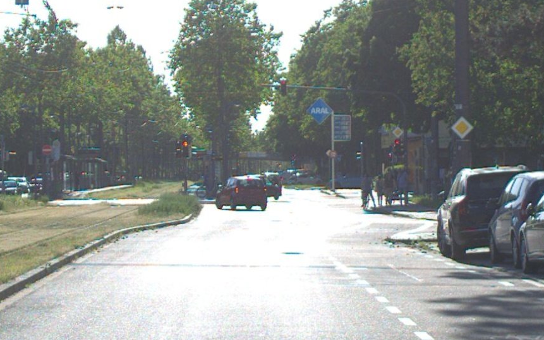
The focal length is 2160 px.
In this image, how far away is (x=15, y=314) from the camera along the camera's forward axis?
24.0m

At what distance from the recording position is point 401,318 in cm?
2409

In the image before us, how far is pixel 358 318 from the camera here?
78.1 ft

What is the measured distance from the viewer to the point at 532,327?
22780mm

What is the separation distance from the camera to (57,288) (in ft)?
96.9

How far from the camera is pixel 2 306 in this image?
79.8 feet

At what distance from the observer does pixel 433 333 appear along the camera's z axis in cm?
2160

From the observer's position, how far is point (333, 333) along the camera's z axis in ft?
70.3
